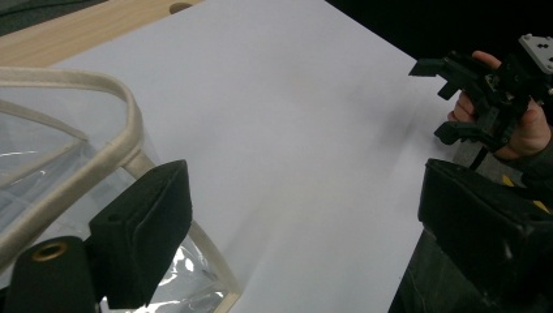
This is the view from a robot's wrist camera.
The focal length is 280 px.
Ranking the surface at (166, 69) and the surface at (494, 138) by depth, the farther comes out as the surface at (166, 69).
Of the surface at (330, 142) and the surface at (69, 228), the camera is closer to the surface at (69, 228).
Looking through the camera, the surface at (73, 294) is about 47 mm away.
The depth of the surface at (86, 180) is 107 mm.
From the viewpoint of this photo, the surface at (41, 119) is 260 mm away.
